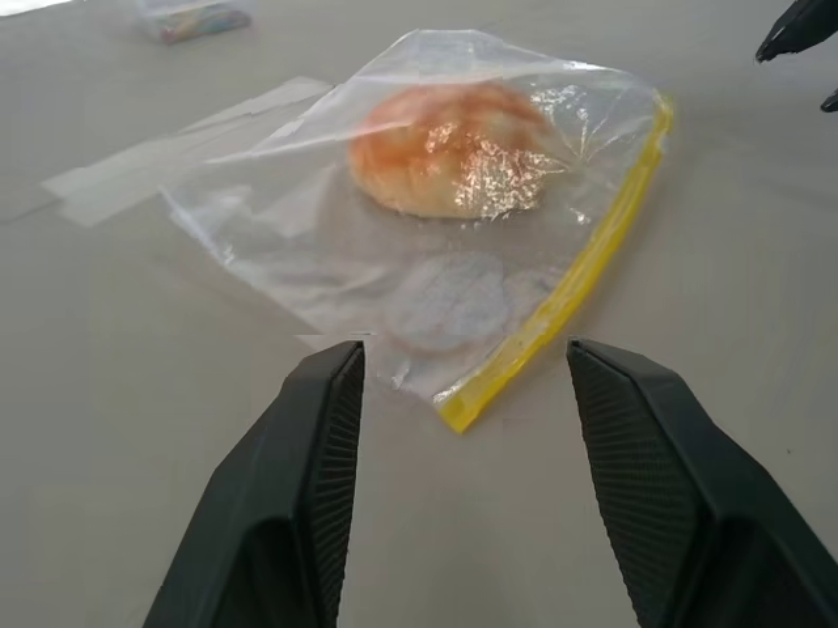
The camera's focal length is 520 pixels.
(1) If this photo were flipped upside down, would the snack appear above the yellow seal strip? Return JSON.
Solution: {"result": "no"}
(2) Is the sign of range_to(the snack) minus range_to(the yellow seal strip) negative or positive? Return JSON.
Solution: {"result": "positive"}
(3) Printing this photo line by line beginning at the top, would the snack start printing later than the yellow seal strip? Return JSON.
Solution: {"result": "no"}
